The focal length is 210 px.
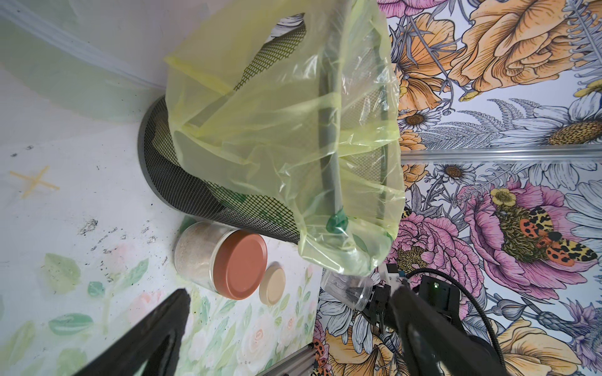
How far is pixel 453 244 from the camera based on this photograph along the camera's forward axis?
71.4cm

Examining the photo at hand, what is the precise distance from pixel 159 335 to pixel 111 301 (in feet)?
0.823

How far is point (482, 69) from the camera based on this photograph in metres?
0.487

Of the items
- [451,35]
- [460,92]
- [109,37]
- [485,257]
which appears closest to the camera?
[109,37]

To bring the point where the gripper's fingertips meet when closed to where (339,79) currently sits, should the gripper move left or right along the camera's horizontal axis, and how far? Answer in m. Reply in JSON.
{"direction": "right", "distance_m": 0.024}

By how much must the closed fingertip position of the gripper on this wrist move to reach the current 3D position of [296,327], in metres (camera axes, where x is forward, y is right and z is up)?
(0.542, 0.006, -0.362)

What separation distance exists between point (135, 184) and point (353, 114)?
11.58 inches

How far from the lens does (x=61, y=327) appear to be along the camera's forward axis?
0.701 ft

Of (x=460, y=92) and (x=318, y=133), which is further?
(x=460, y=92)

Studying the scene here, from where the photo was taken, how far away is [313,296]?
72.8 cm

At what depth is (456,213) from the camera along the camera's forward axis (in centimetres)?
74.3

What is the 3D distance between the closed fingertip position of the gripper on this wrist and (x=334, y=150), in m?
0.074

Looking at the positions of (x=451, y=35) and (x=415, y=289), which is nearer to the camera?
(x=451, y=35)

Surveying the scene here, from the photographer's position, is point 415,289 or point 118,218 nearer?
point 118,218

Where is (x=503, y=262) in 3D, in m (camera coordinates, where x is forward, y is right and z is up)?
(0.646, 0.642, -0.231)

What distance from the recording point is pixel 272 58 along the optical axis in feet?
0.434

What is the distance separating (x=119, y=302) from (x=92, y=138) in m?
0.182

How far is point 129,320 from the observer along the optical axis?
0.863 feet

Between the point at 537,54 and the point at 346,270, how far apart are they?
0.632 m

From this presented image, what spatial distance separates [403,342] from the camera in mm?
89

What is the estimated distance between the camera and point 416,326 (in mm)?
80

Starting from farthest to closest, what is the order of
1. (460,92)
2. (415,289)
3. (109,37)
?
(460,92) → (415,289) → (109,37)

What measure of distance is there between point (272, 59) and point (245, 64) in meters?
0.018

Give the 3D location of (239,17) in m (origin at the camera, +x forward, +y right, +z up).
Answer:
(0.145, -0.038, 0.106)

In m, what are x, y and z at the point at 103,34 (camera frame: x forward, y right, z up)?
(0.232, -0.210, 0.153)

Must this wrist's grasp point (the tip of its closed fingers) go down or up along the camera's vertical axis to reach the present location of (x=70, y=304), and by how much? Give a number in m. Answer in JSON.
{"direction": "down", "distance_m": 0.068}

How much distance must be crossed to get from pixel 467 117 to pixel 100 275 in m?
0.875
